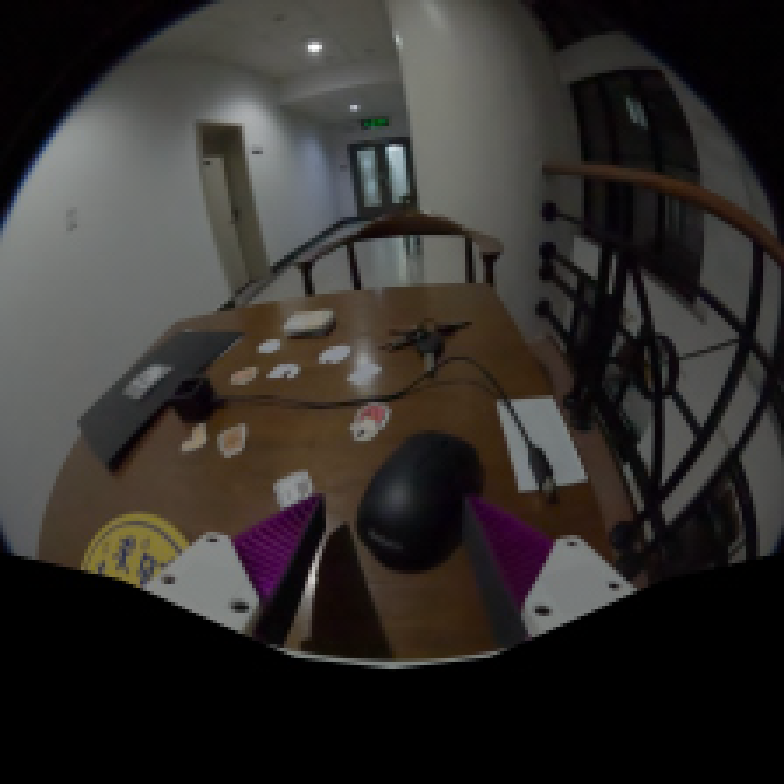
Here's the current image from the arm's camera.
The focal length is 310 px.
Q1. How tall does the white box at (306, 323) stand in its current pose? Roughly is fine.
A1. ~16 mm

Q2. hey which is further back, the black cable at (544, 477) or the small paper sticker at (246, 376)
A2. the small paper sticker

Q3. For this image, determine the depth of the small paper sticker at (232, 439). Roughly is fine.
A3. ~276 mm

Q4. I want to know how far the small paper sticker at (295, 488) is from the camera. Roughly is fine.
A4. ~226 mm

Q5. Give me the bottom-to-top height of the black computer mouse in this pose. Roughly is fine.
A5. ~43 mm

